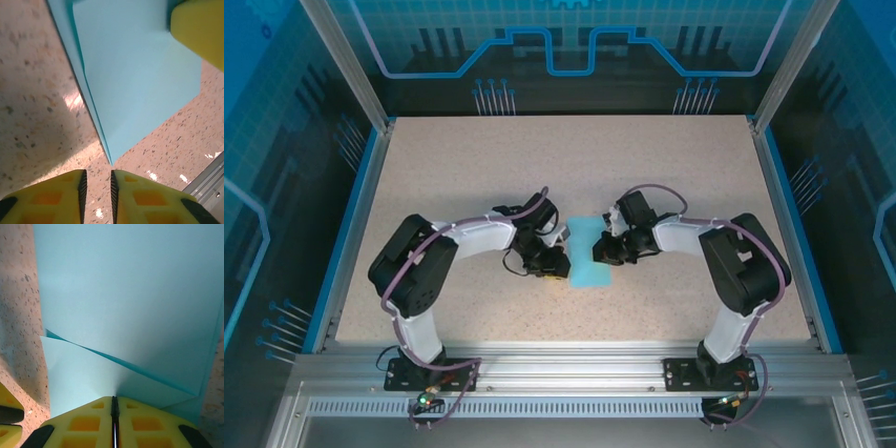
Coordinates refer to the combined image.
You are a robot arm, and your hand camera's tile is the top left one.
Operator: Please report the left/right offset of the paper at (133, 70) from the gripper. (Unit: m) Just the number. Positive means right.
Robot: 0.019
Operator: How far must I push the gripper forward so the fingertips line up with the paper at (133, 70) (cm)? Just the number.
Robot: 3.5
